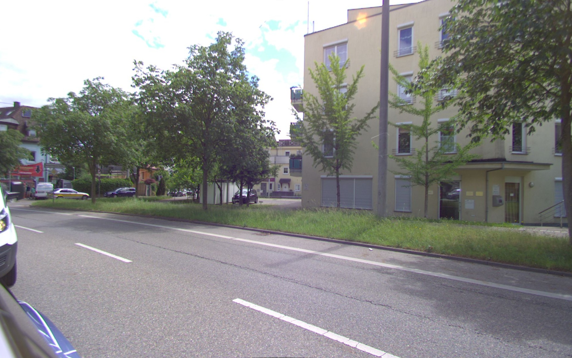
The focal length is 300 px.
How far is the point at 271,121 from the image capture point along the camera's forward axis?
48.9 ft

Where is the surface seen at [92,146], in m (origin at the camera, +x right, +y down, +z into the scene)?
(-14.76, -2.41, 23.22)

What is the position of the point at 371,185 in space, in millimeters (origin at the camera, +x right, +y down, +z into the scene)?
(5629, 447, 18560)

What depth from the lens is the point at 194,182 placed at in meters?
26.2

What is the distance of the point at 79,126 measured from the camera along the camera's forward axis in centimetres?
2115

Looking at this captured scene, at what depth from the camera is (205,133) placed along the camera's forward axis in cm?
1345

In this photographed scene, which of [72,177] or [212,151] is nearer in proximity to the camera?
[212,151]

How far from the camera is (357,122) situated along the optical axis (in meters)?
19.1

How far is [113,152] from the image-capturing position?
2128 cm

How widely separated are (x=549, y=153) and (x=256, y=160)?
15.6m

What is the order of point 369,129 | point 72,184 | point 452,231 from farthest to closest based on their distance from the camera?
point 72,184 → point 369,129 → point 452,231

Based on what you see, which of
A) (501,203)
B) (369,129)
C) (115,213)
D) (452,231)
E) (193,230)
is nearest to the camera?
(452,231)

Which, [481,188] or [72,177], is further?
[72,177]

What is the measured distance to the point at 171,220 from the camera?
542 inches

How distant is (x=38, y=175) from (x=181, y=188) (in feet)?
90.0

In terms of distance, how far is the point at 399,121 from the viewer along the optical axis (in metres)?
17.6

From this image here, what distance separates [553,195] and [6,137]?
47095 millimetres

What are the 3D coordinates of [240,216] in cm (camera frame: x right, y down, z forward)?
(-170, 156, 1242)

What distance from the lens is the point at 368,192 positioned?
61.2 feet

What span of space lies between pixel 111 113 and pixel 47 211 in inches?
297

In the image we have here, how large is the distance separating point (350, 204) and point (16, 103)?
4985 centimetres

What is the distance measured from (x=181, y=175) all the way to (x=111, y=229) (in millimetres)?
15757

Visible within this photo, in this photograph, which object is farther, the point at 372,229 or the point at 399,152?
the point at 399,152
